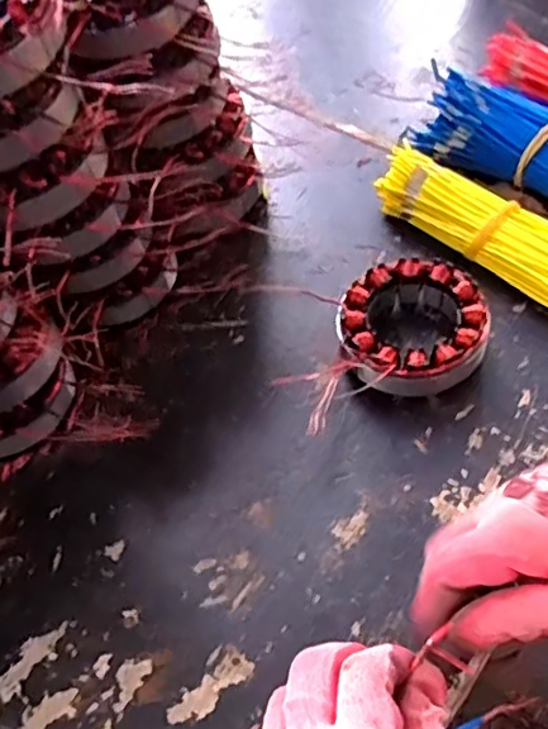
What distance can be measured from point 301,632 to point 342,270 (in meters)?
0.251

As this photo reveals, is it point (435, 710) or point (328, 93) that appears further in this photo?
point (328, 93)

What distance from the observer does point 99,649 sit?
0.347 meters

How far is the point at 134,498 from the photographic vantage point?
15.82 inches

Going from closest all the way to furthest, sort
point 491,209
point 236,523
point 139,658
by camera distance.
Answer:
point 139,658 < point 236,523 < point 491,209

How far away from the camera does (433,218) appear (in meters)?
0.484

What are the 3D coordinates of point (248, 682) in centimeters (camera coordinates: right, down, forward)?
(-1.3, 15.5, 32.5)

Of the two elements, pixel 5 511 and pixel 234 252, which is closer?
pixel 5 511

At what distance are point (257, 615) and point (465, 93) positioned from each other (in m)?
0.379

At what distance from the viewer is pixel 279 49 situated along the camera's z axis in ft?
2.098

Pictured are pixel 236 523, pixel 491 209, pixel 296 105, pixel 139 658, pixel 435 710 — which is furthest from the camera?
pixel 296 105

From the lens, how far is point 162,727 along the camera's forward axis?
0.317m

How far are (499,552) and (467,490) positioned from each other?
0.364 ft

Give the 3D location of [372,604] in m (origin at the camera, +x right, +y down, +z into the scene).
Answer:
(0.050, 0.122, 0.343)

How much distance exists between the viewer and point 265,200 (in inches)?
21.21

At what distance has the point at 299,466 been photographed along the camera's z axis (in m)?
0.406

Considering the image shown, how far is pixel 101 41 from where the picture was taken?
40.9 centimetres

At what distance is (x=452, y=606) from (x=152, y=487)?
191 millimetres

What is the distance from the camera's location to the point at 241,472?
40.9cm

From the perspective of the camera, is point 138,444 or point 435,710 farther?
point 138,444

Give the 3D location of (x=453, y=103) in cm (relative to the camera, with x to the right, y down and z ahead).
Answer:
(12.4, -17.4, 51.8)

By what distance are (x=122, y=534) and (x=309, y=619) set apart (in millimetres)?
117

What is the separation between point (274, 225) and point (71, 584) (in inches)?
11.16
